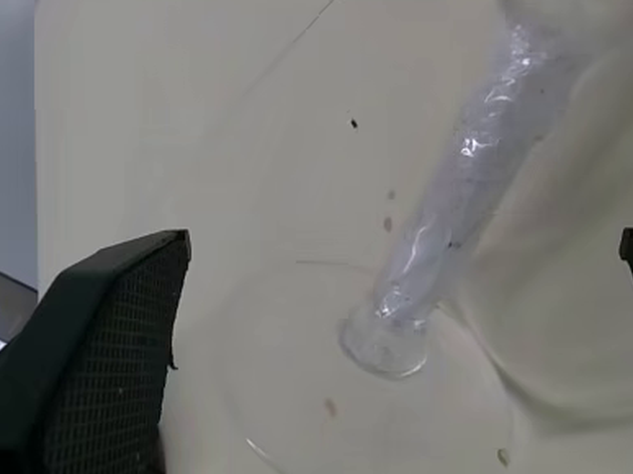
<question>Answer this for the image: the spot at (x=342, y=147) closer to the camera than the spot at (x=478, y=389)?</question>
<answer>No.</answer>
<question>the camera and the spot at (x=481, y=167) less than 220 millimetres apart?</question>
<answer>Yes.</answer>
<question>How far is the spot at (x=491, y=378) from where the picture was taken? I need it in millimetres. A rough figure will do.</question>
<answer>154</answer>
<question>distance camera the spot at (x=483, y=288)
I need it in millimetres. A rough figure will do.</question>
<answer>152</answer>
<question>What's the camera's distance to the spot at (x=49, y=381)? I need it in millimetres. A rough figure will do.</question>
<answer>62</answer>
